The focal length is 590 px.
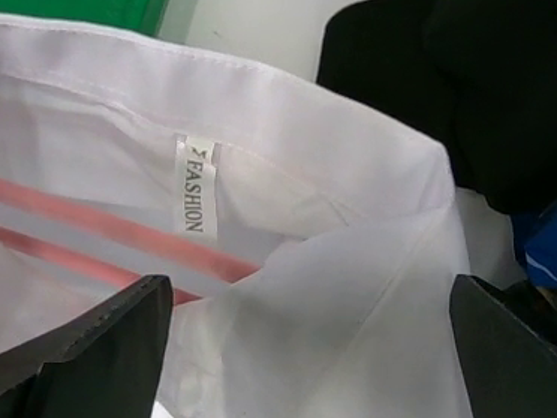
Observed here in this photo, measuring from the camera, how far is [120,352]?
115 millimetres

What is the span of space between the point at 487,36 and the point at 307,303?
0.221 meters

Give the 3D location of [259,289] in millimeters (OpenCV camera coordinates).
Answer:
(-5, 23, 166)

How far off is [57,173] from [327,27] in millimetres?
339

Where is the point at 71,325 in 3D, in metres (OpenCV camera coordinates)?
(-0.040, 0.022, 0.114)

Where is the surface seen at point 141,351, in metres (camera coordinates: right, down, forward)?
(-0.030, 0.031, 0.129)

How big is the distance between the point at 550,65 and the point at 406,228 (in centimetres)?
15.2

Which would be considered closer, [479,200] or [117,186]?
[117,186]

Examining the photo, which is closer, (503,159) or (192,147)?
(192,147)

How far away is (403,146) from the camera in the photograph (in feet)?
0.586

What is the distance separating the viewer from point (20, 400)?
0.260 feet

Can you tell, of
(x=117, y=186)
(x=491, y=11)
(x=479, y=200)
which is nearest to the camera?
(x=117, y=186)

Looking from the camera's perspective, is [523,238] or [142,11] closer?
[523,238]

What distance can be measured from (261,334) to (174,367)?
0.035 meters

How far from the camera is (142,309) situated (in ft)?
0.430

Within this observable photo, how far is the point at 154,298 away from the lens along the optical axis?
14.0 cm

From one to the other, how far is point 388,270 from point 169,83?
0.091 m

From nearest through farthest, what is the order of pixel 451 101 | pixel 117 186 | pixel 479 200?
pixel 117 186, pixel 451 101, pixel 479 200

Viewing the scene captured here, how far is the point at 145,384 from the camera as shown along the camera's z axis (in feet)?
0.432

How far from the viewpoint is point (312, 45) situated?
0.526 m

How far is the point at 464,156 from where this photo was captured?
0.438 metres

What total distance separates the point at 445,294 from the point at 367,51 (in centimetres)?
35.6

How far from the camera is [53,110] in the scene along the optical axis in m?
0.202
